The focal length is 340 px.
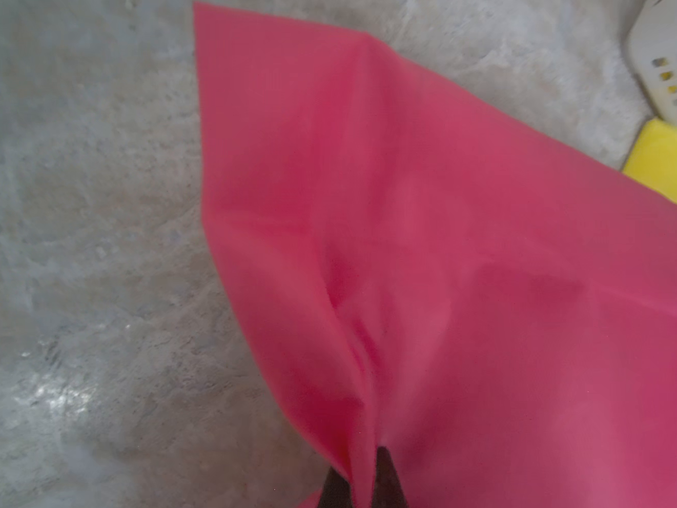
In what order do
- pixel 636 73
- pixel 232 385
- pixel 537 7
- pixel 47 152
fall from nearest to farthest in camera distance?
1. pixel 47 152
2. pixel 232 385
3. pixel 537 7
4. pixel 636 73

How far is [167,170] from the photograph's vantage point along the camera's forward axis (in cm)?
12.8

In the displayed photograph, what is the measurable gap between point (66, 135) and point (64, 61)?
2.1cm

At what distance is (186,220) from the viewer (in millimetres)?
131

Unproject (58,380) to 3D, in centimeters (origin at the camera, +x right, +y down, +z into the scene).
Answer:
(-9.2, 3.9, 12.2)

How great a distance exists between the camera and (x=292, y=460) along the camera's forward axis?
0.502ft

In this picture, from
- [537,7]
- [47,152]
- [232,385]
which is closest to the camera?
[47,152]

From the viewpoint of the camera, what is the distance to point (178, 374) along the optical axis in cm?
13.4

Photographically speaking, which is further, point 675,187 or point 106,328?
point 675,187

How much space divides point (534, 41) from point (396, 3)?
0.285 feet

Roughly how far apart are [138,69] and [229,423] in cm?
12.5

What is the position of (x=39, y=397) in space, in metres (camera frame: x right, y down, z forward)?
(-0.097, 0.044, 0.121)

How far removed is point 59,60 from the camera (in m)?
0.116

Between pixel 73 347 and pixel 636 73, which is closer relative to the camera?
pixel 73 347

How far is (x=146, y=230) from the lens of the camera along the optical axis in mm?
127

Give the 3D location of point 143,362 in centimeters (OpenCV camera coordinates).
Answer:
(-6.9, 3.7, 13.0)

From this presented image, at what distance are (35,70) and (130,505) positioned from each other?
0.462ft

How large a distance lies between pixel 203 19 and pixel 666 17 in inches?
9.45

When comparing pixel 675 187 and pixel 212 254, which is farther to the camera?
pixel 675 187

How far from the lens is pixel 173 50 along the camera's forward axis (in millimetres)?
125

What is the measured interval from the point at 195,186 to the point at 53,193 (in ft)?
0.133

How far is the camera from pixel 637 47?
7.77 inches

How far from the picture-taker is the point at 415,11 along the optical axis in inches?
6.14
